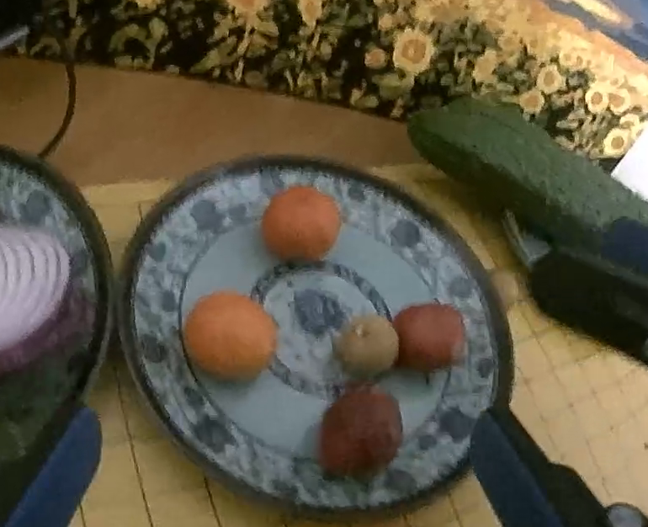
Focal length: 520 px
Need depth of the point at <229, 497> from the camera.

About 0.174 m

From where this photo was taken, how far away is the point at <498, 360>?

About 0.230 m

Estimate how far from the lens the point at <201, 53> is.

About 0.304 m

